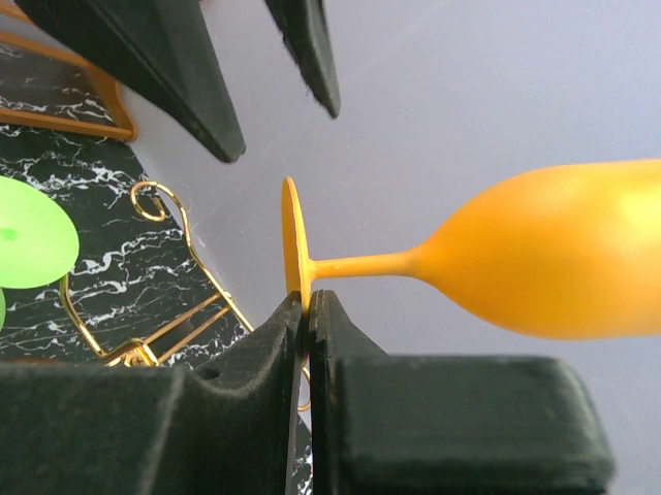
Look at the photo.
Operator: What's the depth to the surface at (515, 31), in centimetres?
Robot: 54.0 centimetres
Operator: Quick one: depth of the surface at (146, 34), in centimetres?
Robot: 13.2 centimetres
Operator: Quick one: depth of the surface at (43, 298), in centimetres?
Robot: 49.2 centimetres
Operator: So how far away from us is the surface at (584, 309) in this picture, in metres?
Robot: 0.150 metres
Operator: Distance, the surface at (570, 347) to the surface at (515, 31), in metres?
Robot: 0.450 metres
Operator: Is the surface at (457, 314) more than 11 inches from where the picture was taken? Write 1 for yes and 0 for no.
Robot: 1
